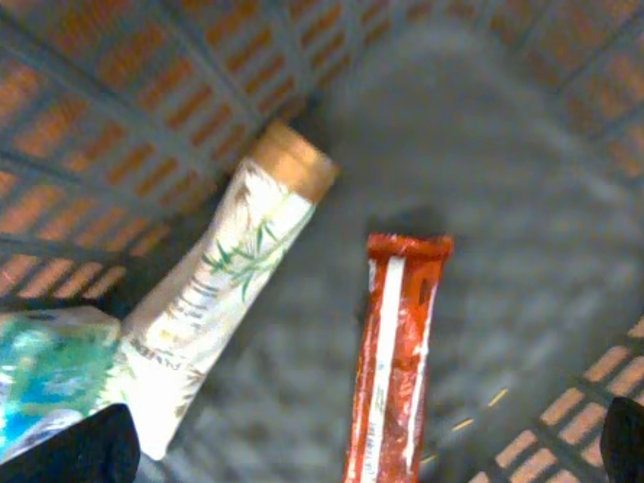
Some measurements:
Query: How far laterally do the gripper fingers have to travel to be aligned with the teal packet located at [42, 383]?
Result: Left: 15.8 cm
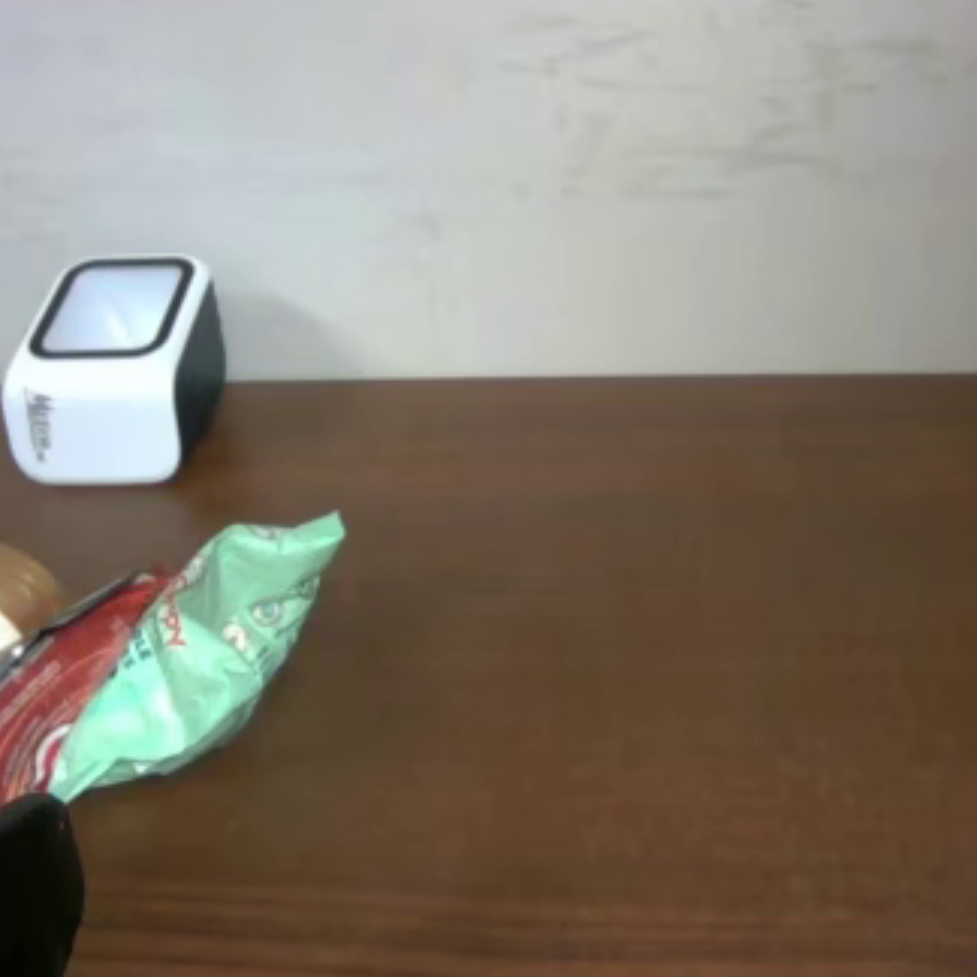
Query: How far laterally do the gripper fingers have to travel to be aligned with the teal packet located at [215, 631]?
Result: Left: 11.6 cm
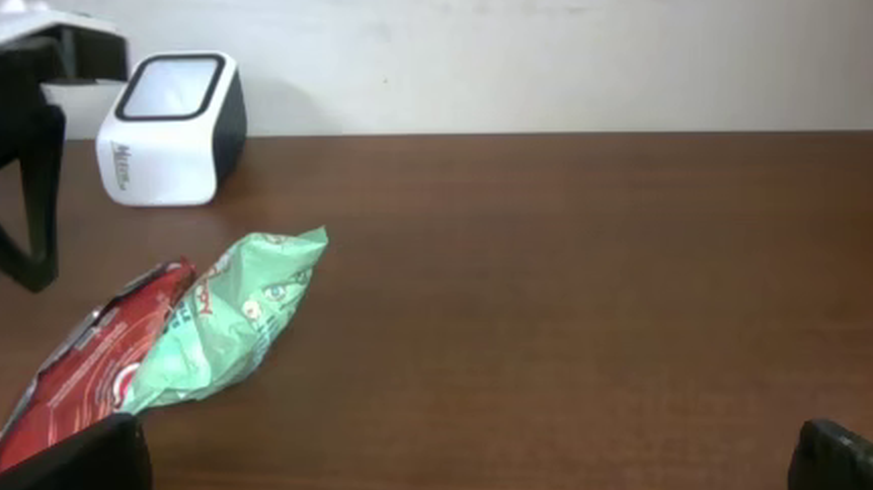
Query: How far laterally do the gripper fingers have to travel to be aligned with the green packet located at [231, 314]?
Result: Left: 11.4 cm
